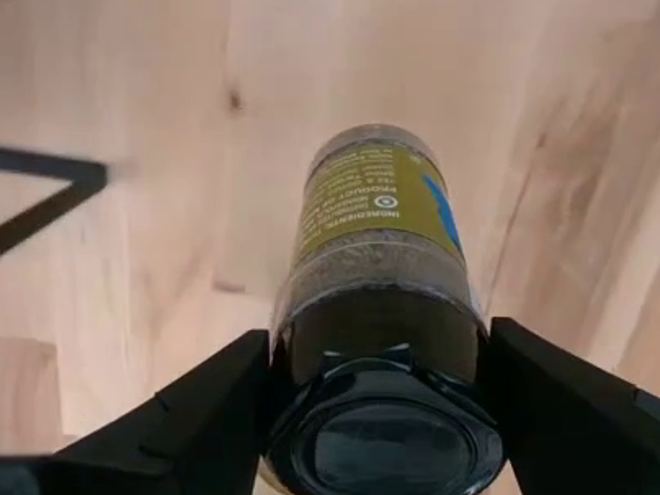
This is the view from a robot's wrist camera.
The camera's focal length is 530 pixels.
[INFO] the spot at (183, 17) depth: 23.1 cm
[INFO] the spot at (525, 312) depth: 27.5 cm
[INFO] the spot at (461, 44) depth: 23.0 cm
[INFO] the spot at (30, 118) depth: 25.0 cm
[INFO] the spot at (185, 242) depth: 27.0 cm
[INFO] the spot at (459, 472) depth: 8.9 cm
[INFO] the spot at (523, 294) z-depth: 27.1 cm
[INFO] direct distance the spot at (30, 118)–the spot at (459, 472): 25.1 cm
